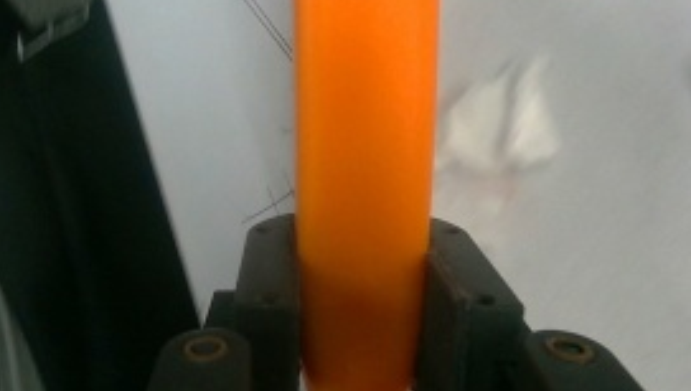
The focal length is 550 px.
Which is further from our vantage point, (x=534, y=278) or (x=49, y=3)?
(x=49, y=3)

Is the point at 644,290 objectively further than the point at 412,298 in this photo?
Yes

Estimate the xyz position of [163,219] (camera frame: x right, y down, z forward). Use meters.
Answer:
(-0.068, 0.009, 0.202)

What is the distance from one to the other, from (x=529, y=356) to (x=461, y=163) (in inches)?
4.64

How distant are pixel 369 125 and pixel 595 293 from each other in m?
0.12

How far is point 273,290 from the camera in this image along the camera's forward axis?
3.11 inches

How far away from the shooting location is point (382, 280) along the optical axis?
89 millimetres

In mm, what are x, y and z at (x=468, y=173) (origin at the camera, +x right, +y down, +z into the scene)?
(39, -7, 183)

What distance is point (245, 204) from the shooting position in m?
0.20

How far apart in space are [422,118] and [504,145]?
10.2 centimetres

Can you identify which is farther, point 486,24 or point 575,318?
point 486,24

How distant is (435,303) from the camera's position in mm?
86

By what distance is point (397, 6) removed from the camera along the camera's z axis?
8.3 centimetres

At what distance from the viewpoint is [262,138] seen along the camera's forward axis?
0.651ft

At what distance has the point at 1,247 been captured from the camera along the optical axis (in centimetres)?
21.9

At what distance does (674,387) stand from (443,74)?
118mm

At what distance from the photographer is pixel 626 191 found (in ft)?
0.58

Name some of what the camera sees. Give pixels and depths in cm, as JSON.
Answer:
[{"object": "brush", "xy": [364, 118], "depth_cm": 8.5}]
